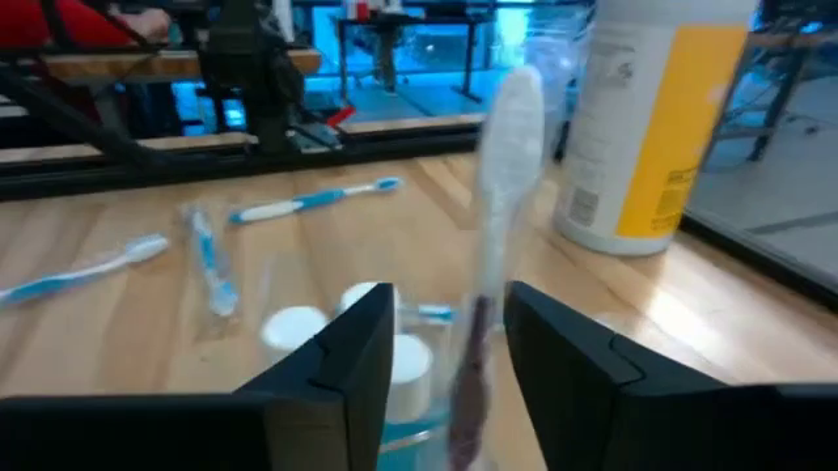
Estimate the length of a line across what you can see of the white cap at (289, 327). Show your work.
Real size ≈ 2.2 cm
Endpoints: (266, 345), (315, 308)
Size in the image = √((315 − 266)² + (345 − 308)²) = 61 px
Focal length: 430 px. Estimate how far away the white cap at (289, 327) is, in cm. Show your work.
Distance from the camera = focal length × real size ÷ size in the image = 430 × 2.2 ÷ 61 = 15.5 cm
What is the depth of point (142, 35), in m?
1.379
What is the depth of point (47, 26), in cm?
129.1
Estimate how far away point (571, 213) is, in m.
0.387
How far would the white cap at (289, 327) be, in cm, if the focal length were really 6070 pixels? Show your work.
Distance from the camera = focal length × real size ÷ size in the image = 6070 × 2.2 ÷ 61 = 218.9 cm
